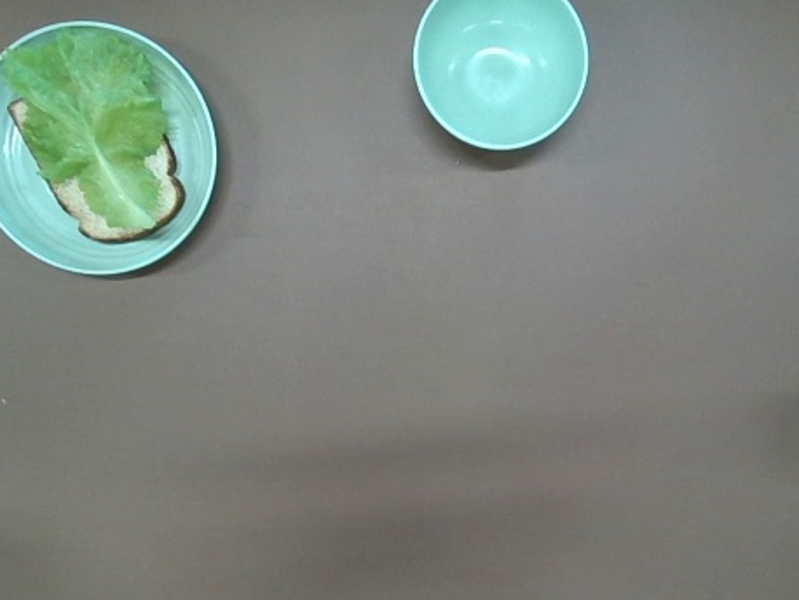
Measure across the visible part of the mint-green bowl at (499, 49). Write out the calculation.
Real size ≈ 13.6 cm
Edge pixels: (414, 58), (587, 58)
Apparent size = 587 - 414 = 173 px
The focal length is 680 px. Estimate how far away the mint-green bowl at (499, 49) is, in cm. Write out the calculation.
Distance = focal length * real size / apparent size = 680 * 13.6 / 173 = 53.5 cm
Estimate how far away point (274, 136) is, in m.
0.57
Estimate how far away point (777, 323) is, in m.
0.60
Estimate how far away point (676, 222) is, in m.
0.59
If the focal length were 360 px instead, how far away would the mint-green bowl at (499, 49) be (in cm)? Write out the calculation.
Distance = focal length * real size / apparent size = 360 * 13.6 / 173 = 28.3 cm
